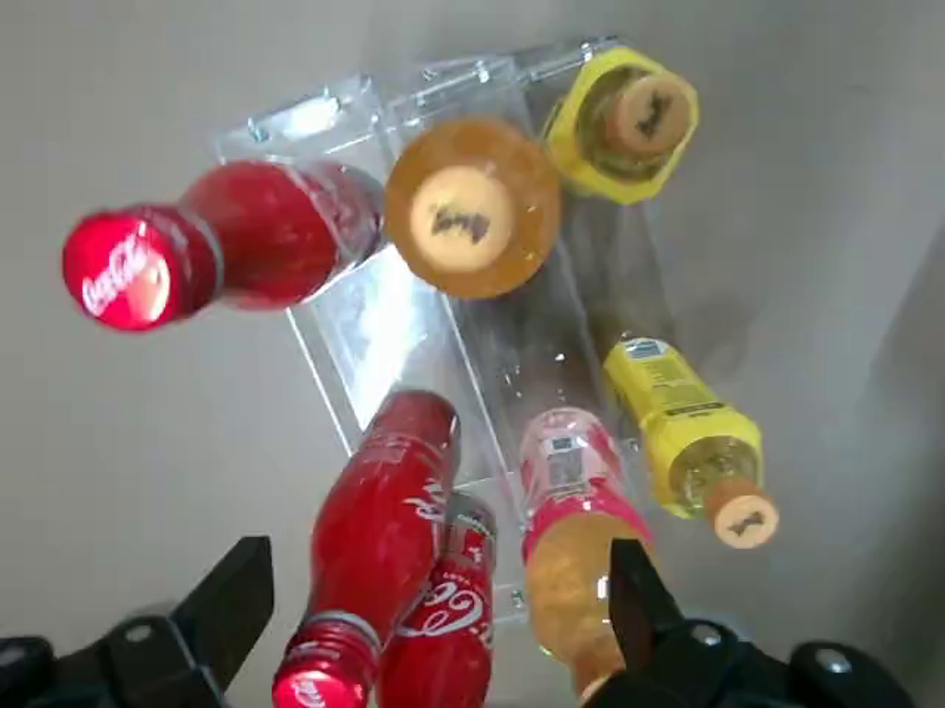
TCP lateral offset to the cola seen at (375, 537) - Left 2.9 cm
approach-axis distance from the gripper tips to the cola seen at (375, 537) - 5.0 cm
